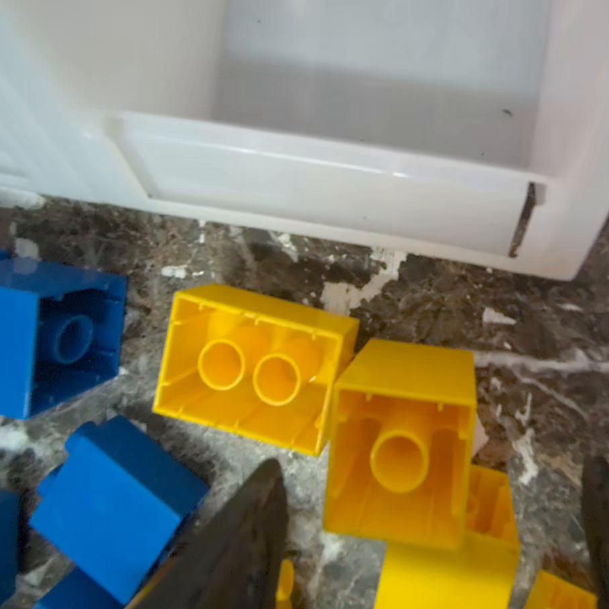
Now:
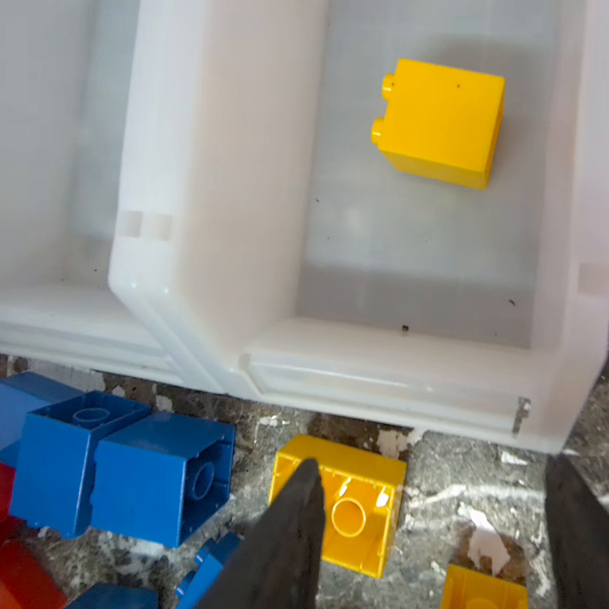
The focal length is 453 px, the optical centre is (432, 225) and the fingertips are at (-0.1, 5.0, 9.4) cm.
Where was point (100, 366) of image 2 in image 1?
out of view
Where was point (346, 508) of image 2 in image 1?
[273, 367]
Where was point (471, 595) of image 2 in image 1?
[436, 480]
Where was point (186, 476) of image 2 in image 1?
[39, 321]
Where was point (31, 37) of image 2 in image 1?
out of view
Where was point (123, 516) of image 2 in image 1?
out of view
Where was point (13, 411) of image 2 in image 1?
out of view
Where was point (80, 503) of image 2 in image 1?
out of view
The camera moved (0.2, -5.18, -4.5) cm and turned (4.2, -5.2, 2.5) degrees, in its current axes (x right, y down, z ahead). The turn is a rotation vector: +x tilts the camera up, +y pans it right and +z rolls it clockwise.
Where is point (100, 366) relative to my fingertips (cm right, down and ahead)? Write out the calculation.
Match in image 1: out of view, so can't triangulate
Depth ≈ 17.6 cm
Right of the camera ≈ -13.0 cm
Down from the camera ≈ 5.1 cm
Offset = (right, down, depth) - fingertips = (-13.0, 5.1, 17.6) - (-0.1, 5.0, 9.4) = (-12.9, 0.1, 8.2) cm
If I closed now, would that point be between the fingertips? no
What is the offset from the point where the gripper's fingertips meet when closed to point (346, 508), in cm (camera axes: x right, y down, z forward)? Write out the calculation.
Match in image 1: (273, 367)
Lens distortion: small, but non-square pixels can throw off triangulation
Depth ≈ 16.9 cm
Right of the camera ≈ -3.2 cm
Down from the camera ≈ 9.9 cm
Offset = (right, down, depth) - fingertips = (-3.2, 9.9, 16.9) - (-0.1, 5.0, 9.4) = (-3.1, 4.9, 7.5) cm
If I closed now, would that point be between the fingertips? no
